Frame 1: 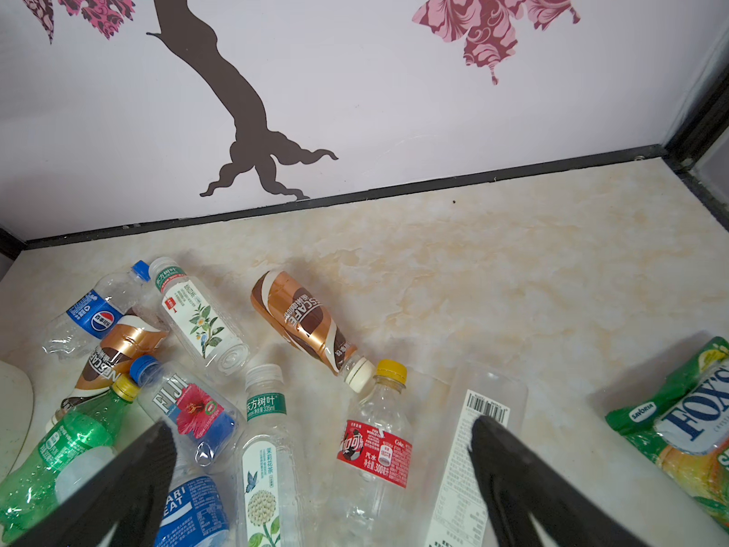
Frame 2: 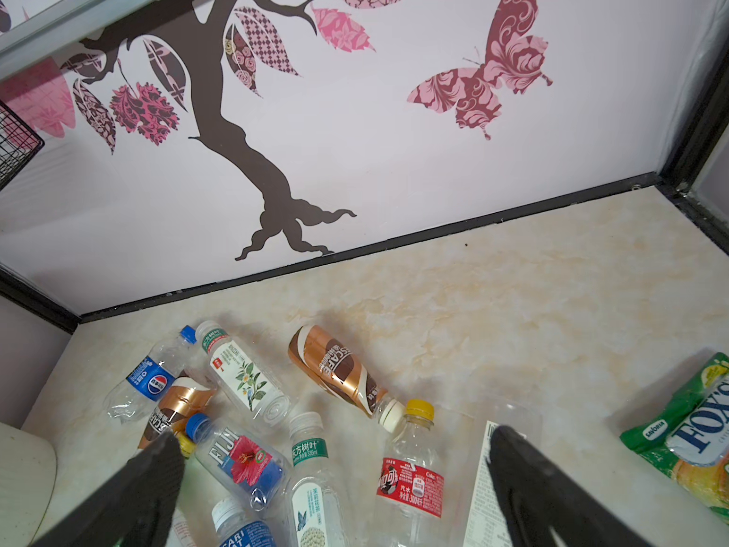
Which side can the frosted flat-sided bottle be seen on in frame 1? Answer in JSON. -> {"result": "left"}
